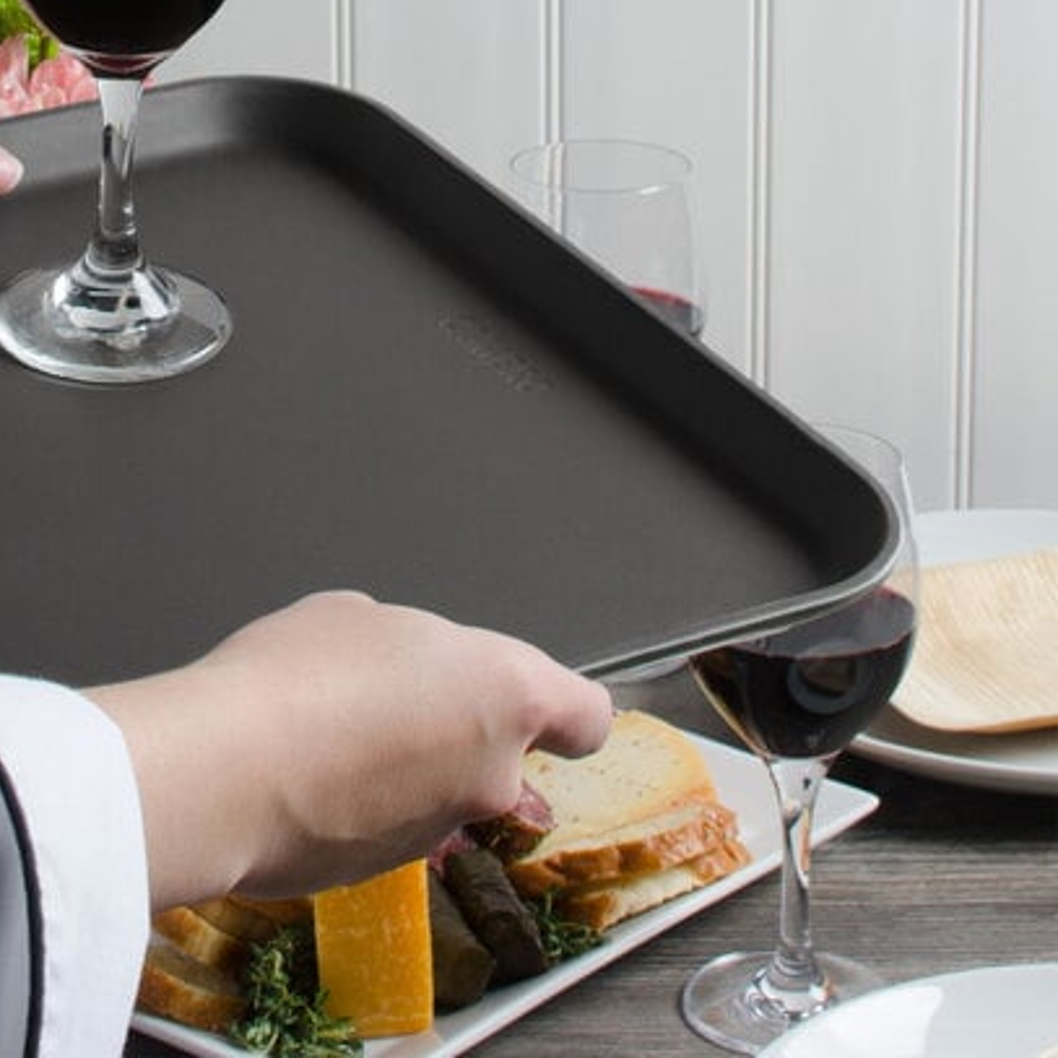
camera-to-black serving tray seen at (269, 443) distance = 118 cm.
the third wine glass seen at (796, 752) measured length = 19 cm.
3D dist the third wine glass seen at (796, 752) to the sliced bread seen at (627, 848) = 6 cm.
